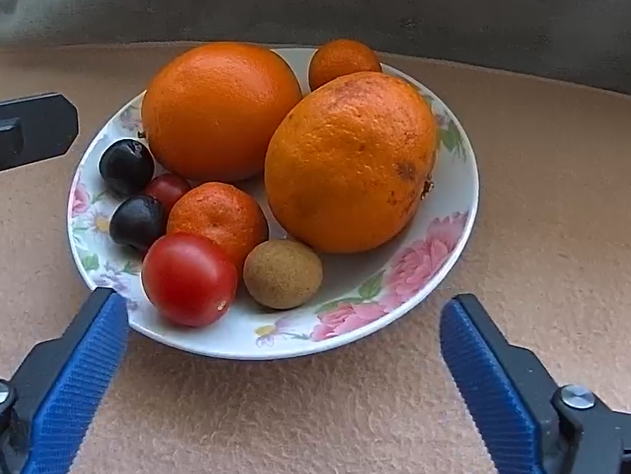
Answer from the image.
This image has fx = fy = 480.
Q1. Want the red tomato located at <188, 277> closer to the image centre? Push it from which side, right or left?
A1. left

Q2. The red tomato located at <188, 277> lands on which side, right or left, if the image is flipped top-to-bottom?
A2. left

